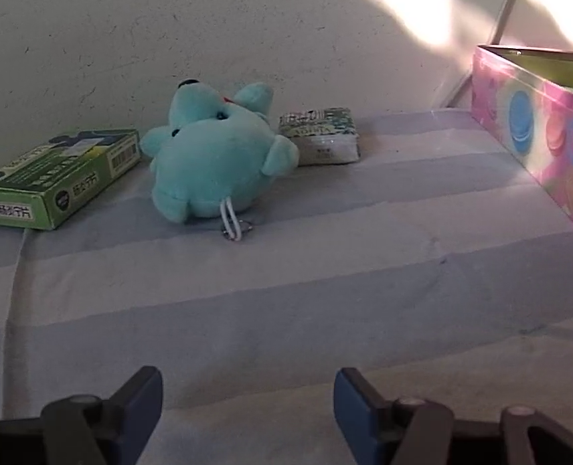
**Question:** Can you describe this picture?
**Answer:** An open gripper faces a grey striped surface holding a teal plush toy, a green box, a small printed packet and a pink box with coloured dots, with a pale wall behind.

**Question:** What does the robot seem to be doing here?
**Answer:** It seems to be getting ready to pick something up from the striped surface, though its gripper is still empty.

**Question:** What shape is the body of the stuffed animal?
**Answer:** Round and chubby

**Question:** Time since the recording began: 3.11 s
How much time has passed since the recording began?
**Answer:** 3.11 seconds have passed since the recording began.

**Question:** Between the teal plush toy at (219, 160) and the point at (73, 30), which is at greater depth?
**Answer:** The point at (73, 30).

